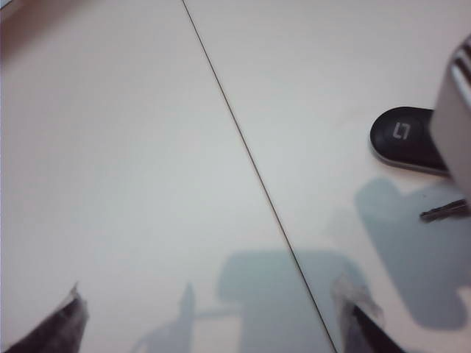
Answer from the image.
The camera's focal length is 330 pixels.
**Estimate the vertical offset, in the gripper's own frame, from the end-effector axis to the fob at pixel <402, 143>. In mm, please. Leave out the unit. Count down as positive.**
-4

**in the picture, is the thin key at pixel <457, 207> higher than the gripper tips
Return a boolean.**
true

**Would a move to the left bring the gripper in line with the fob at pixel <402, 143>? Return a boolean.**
false

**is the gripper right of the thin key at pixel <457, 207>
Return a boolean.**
false

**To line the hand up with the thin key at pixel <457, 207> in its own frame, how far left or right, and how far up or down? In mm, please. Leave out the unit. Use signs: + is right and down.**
123, 21

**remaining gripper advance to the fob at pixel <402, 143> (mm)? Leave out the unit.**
110

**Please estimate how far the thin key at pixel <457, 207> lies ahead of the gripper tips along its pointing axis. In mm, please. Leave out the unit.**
85

